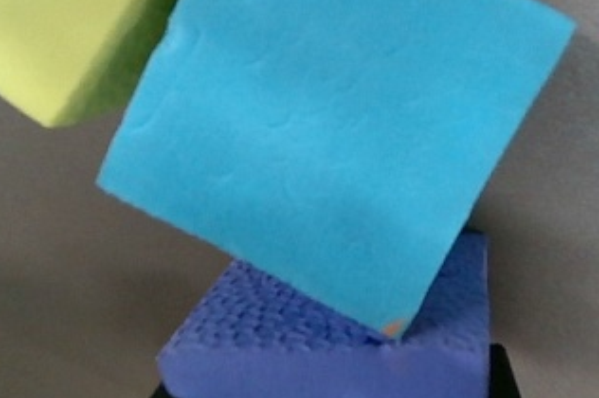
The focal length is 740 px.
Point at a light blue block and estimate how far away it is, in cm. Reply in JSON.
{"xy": [340, 86], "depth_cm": 11.8}
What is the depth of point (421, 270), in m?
0.121
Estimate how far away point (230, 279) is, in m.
0.152
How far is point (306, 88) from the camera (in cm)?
11.8
